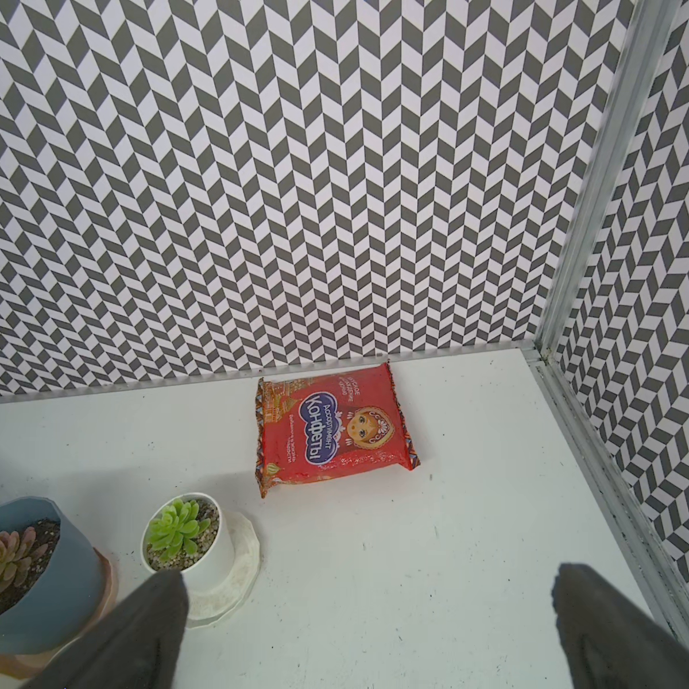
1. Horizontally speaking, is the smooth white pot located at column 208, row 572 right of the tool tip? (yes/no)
No
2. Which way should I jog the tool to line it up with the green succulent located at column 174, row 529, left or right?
Left
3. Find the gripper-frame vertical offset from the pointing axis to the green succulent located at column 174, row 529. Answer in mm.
267 millimeters down
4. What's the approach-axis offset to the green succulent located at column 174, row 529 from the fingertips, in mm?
243 millimeters
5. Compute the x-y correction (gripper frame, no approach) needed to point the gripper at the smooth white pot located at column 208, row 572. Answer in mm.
148 millimeters to the left, 309 millimeters down
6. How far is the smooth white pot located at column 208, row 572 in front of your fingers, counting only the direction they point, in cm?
22.4 centimeters
